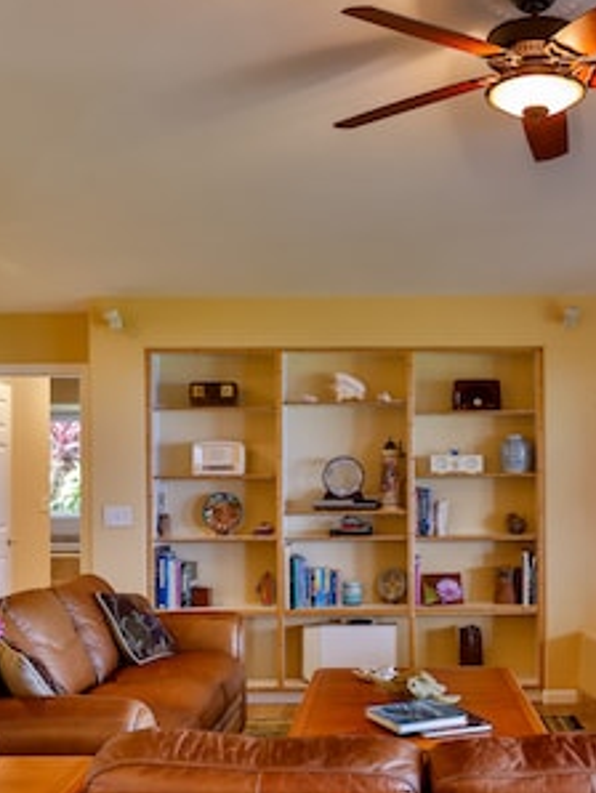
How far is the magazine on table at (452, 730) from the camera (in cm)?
315.0
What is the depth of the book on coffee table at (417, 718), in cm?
324.4
